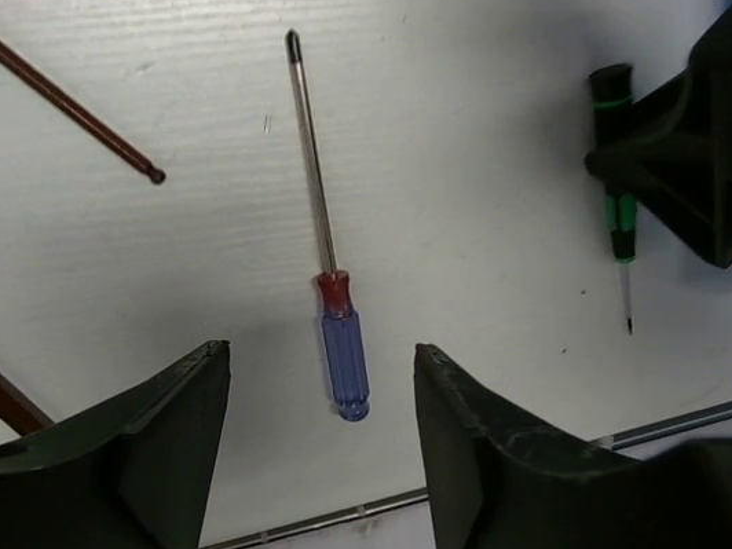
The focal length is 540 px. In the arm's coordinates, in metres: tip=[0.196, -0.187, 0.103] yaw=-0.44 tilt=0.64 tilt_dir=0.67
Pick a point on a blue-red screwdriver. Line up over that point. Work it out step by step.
Blue-red screwdriver: at (340, 329)
Where the gripper would land: (260, 268)
Offset right in the image ≈ 0.034 m
Offset up in the image ≈ -0.029 m
Image right, in the arm's axes = (cos(yaw), sin(yaw)) = (cos(-0.44), sin(-0.44)) = (0.905, -0.426)
Image up, in the arm's axes = (-sin(yaw), cos(yaw)) = (0.426, 0.905)
Move = offset right · image right + offset up · image up = 0.034 · (0.905, -0.426) + (-0.029) · (0.426, 0.905) = (0.018, -0.041) m
Goal = tip + move = (0.196, -0.187) + (0.018, -0.041) = (0.214, -0.228) m
Distance to move = √(0.018² + (-0.041)²) = 0.045 m
Already lined up (within 0.02 m)? 0.045 ≥ 0.02, so no
